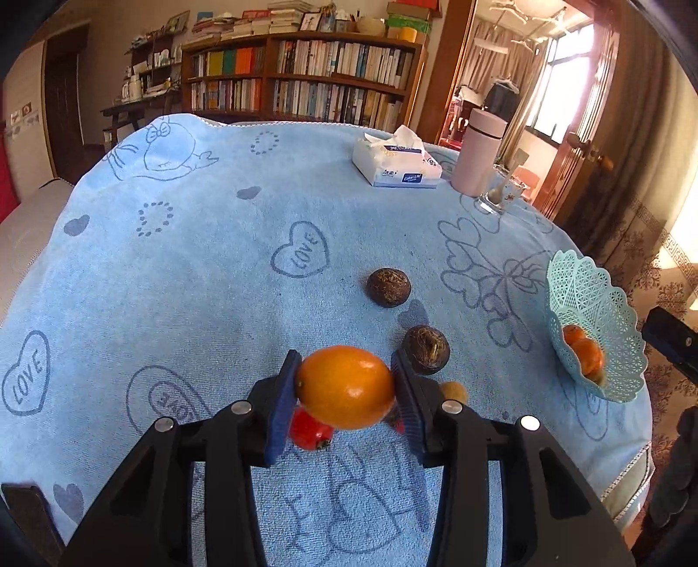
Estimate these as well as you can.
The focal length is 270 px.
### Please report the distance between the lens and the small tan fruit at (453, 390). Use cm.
That's 17.4 centimetres.

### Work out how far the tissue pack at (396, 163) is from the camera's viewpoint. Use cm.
Depth: 36.2 centimetres.

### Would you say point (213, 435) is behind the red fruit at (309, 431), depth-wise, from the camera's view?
no

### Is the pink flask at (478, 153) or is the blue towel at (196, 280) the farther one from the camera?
Looks like the pink flask.

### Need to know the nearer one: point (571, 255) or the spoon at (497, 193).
Point (571, 255) is nearer.

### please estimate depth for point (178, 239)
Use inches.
That's 9.5 inches.

